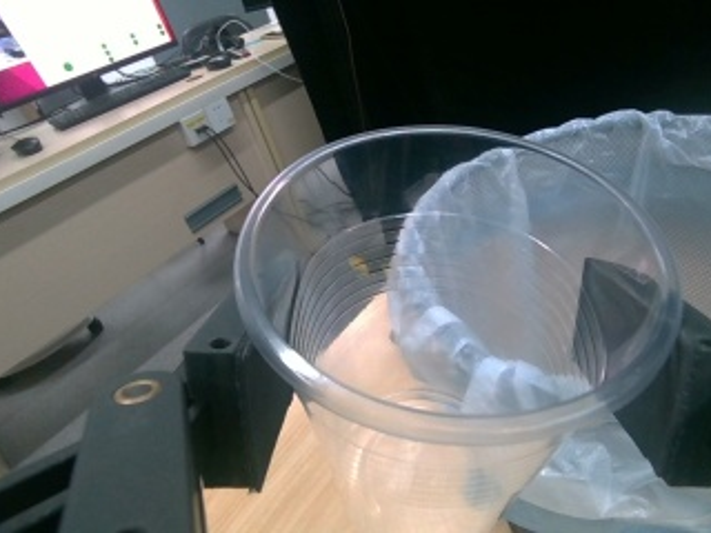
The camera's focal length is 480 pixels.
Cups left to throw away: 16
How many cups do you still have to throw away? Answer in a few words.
16 cups
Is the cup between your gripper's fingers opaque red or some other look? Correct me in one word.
Transparent
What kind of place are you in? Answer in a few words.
An office-like room
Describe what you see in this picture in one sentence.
A clear plastic cup is held between black gripper fingers beside a bin with a plastic liner, with a desk, a screen and a keyboard in the background.
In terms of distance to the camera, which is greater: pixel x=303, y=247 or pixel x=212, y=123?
pixel x=212, y=123
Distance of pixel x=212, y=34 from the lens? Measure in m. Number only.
1.77
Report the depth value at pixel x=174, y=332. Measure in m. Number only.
1.79
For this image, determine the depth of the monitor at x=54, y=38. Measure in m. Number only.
1.49
